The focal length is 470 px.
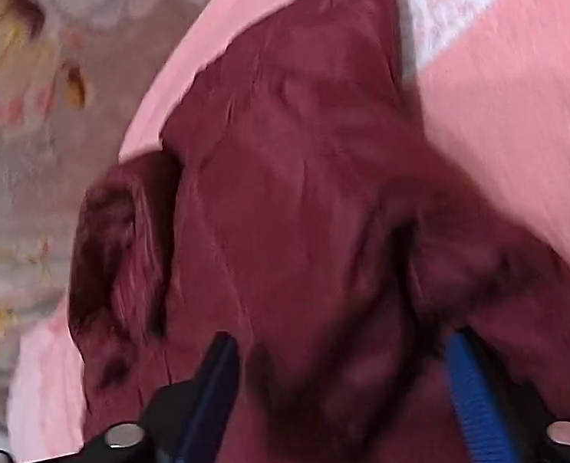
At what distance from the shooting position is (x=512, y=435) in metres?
0.069

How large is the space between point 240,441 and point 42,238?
21.15 inches

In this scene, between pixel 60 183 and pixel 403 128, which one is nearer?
pixel 403 128

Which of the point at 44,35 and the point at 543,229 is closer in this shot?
the point at 543,229

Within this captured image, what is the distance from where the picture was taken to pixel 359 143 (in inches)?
4.85

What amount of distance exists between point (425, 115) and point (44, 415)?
2.016ft

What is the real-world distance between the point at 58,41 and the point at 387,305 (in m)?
0.402

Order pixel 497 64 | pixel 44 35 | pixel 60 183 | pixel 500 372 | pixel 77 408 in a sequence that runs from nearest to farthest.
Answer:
pixel 500 372, pixel 497 64, pixel 44 35, pixel 77 408, pixel 60 183

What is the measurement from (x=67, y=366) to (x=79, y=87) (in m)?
0.285

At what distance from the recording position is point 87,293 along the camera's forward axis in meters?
0.388

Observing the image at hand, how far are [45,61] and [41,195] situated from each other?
7.08 inches

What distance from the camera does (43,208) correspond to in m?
0.528

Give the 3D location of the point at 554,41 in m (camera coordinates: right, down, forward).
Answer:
(0.062, -0.045, 0.093)

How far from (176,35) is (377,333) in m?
0.404

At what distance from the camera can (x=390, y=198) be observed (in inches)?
4.31

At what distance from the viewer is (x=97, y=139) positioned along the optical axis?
0.486 meters

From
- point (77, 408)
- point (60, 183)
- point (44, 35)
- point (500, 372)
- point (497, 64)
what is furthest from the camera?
point (60, 183)

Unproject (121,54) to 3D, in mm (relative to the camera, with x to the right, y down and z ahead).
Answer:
(-162, -169, 420)

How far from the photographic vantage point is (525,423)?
72 mm

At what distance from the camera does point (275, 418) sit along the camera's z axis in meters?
0.123

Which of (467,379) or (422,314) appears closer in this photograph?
(467,379)

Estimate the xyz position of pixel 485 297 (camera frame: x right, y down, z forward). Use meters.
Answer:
(0.043, 0.015, 0.096)

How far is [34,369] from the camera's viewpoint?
0.575 meters
